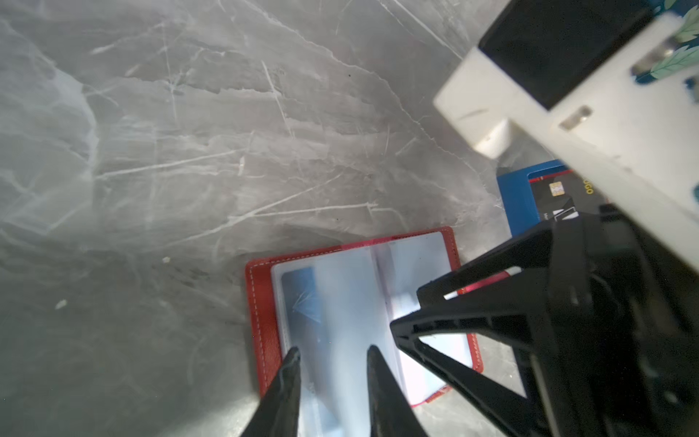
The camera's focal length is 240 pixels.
Which one is more in the foreground, the point at (x=226, y=18) or the point at (x=77, y=184)? the point at (x=77, y=184)
Which one is more in the foreground, the point at (x=457, y=384) or the point at (x=319, y=186)? the point at (x=457, y=384)
Which one is more in the foreground, the point at (x=338, y=421) or the point at (x=355, y=178)? the point at (x=338, y=421)
i need the depth for the point at (x=221, y=84) 146 mm
